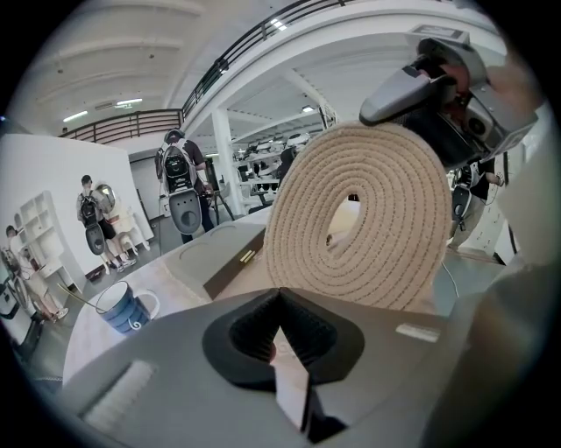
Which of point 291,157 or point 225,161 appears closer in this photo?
point 291,157

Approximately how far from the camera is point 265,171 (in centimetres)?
225.2

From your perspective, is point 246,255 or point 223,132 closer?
point 246,255

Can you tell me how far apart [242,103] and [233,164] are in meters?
1.588

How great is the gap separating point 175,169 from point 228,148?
1626mm

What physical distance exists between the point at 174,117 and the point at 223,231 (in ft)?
17.265

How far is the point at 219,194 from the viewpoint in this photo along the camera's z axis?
2.294m

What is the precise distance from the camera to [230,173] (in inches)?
98.66

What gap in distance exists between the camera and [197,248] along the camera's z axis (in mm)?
303

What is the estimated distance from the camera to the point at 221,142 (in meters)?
2.239

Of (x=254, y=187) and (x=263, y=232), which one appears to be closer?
(x=263, y=232)

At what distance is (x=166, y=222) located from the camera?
325.7 centimetres

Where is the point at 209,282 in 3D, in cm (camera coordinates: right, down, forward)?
(-12.2, 10.1, 19.8)

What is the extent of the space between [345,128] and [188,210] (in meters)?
1.461

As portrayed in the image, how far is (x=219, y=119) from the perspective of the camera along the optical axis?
6.734ft

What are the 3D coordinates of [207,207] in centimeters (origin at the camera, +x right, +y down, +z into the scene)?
(-82.5, -17.4, 137.7)

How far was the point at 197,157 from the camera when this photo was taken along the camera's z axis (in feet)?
3.858

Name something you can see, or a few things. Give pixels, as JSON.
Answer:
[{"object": "blue mug", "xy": [123, 306]}]
